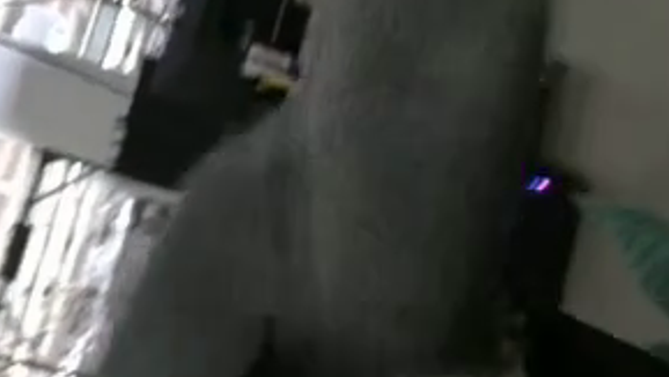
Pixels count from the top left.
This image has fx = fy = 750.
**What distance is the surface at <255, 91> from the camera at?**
3.307 m, roughly.

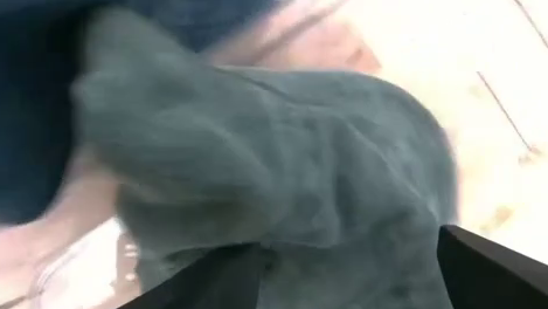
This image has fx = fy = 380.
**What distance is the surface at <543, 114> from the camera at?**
0.266 m, roughly.

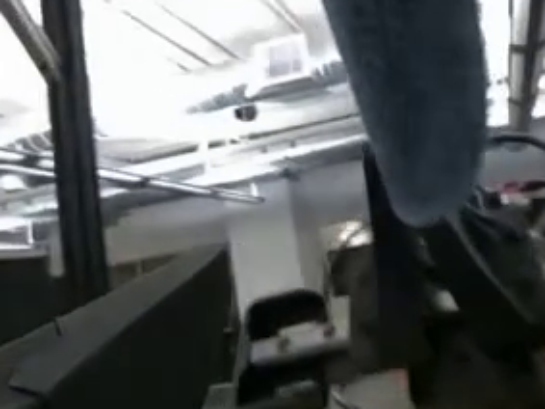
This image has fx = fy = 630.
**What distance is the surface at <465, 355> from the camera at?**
0.233 m, roughly.

